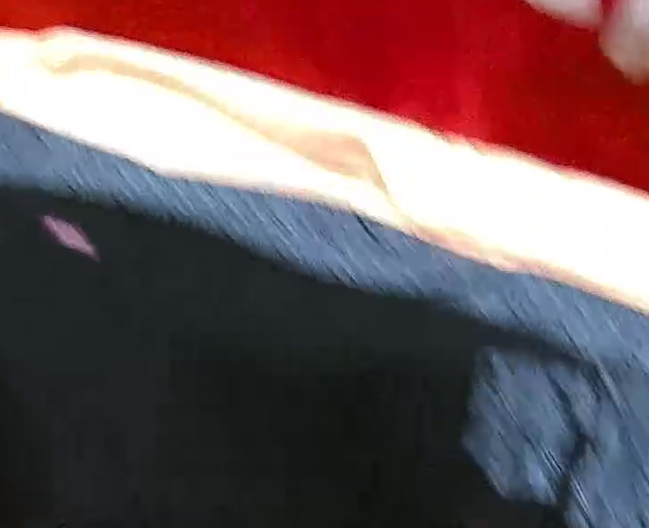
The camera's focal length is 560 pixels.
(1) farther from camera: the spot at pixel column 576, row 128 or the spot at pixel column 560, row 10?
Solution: spot at pixel column 576, row 128
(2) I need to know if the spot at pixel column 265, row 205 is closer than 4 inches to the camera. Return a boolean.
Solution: false
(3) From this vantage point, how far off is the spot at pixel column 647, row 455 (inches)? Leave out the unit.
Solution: 6.7
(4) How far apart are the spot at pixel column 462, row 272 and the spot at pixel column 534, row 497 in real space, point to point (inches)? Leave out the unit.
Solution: 3.4
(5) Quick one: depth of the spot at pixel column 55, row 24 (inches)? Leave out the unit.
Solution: 10.0
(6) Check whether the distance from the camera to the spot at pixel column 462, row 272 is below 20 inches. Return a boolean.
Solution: true
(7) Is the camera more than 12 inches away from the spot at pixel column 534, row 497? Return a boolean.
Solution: false
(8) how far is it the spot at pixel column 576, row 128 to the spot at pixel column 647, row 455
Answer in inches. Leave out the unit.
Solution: 4.9
